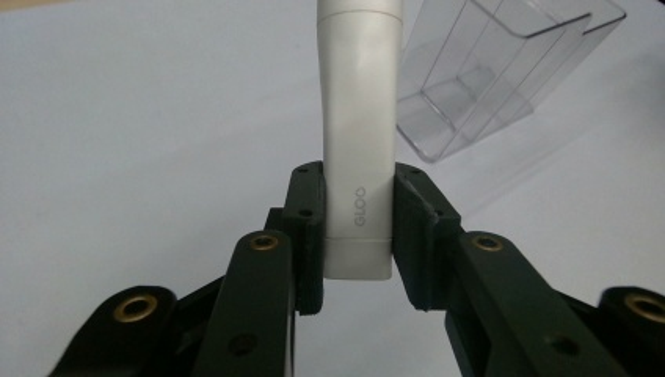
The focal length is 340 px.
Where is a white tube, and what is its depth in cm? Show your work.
Location: (358, 22)
Edges: (325, 139), (394, 139)
Span in pixels = 394 - 325 = 69 px
Actual span ≈ 1.8 cm
Depth = focal length · actual span / span in pixels = 340 · 1.8 / 69 = 8.9 cm
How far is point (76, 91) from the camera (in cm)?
22.0
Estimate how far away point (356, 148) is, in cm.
8.8
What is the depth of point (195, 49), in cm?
25.8
